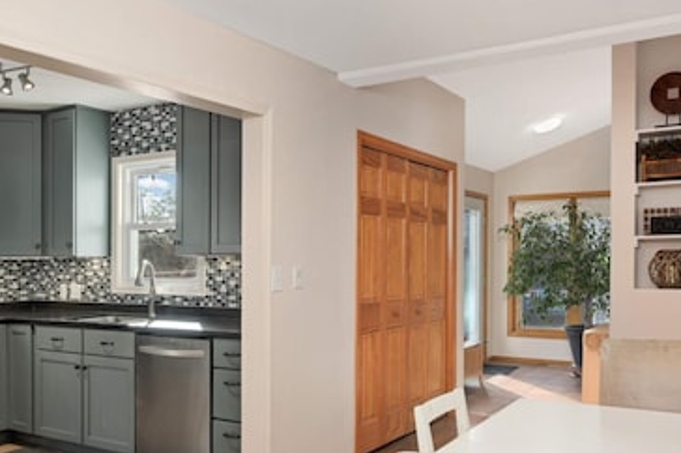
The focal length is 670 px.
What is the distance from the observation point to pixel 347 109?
4.15 meters

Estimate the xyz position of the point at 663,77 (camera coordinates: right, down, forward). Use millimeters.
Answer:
(2281, -1047, 4807)

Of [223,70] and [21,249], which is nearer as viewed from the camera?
[223,70]

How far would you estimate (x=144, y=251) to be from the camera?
5188 mm

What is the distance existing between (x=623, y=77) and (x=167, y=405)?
3852 mm

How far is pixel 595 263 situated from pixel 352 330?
13.7ft

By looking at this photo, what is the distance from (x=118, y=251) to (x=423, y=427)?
3.78 metres

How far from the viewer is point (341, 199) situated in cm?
408

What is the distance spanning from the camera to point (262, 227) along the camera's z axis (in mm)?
3461

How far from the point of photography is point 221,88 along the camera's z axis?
10.5 feet

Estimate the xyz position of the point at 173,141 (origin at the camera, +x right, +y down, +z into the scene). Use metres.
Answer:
(-1.23, -0.62, 4.99)

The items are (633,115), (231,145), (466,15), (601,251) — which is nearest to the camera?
(466,15)

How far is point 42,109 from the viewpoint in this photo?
5181 mm

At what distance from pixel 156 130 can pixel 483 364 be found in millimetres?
4843

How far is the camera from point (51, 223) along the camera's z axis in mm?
5141

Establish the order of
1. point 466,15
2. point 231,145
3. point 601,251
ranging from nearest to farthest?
point 466,15, point 231,145, point 601,251

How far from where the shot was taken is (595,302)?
750 centimetres

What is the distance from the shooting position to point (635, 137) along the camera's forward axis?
15.9ft

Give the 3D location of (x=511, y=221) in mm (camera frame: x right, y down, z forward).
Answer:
(2198, -54, 8653)

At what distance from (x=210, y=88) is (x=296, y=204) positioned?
83 cm

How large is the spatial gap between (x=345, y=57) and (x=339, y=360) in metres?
1.76

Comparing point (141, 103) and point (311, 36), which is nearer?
point (311, 36)

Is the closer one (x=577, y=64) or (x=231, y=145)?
(x=231, y=145)
